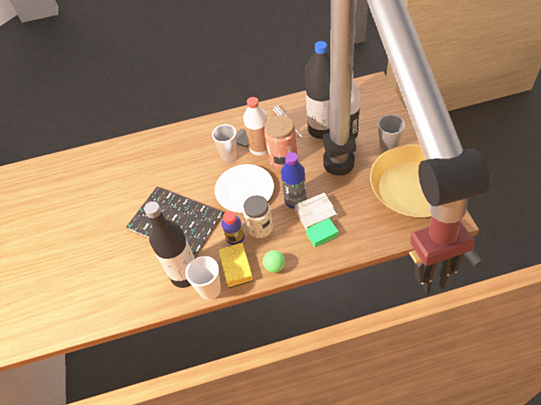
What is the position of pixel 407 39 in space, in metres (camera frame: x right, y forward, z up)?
(0.203, 0.746, 0.241)

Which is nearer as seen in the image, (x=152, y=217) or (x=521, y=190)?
(x=152, y=217)

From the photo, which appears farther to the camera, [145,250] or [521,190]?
[521,190]

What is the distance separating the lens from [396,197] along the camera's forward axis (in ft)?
4.49

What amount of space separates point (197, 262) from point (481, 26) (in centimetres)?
182.0

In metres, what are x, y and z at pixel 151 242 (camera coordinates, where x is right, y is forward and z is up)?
(-0.262, 1.134, -0.087)

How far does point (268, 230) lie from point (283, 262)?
4.21 inches

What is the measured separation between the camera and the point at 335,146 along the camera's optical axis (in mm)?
1347

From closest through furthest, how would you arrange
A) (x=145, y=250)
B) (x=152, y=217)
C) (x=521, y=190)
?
(x=152, y=217) → (x=145, y=250) → (x=521, y=190)

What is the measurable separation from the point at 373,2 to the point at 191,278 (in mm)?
738

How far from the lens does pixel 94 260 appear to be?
135.1cm

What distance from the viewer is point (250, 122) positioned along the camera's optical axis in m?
1.39

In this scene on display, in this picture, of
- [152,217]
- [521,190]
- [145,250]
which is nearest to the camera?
[152,217]

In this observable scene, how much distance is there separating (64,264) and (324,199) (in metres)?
0.70

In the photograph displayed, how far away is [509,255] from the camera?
221.2 cm

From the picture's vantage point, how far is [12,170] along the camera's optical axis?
155.7 cm

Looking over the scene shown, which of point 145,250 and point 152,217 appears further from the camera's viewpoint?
point 145,250

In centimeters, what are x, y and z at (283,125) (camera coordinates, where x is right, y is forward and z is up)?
(3.5, 136.8, 20.8)

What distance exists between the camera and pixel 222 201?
55.12 inches

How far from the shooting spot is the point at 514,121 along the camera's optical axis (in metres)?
2.63

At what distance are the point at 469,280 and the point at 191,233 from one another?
1.35m

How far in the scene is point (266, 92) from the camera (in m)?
2.92

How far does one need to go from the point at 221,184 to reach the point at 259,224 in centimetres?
21.5
